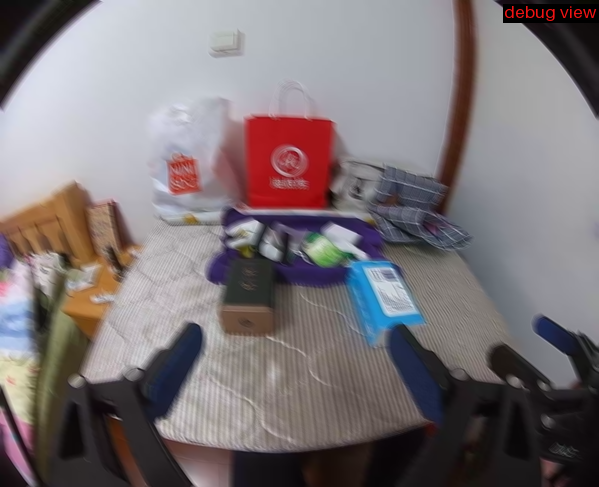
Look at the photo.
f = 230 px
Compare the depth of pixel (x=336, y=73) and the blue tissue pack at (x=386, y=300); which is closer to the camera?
The blue tissue pack at (x=386, y=300), I think.
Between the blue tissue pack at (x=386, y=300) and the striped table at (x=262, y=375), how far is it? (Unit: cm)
Straight line: 22.4 cm.
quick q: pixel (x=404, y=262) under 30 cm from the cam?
No.
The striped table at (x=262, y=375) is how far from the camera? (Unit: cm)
Its depth is about 30.4 cm.
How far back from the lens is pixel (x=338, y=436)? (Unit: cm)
It's 23.6 cm away.
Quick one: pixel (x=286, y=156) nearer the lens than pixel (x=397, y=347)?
No.
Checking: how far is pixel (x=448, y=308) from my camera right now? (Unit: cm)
I'd say 41.8 cm.
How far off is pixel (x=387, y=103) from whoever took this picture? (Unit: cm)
Its depth is about 57.6 cm.
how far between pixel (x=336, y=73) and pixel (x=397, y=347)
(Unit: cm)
About 73.1 cm apart.
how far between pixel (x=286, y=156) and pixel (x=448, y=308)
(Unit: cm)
About 54.2 cm apart.
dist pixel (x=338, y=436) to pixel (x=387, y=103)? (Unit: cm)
Estimated: 85.1 cm.
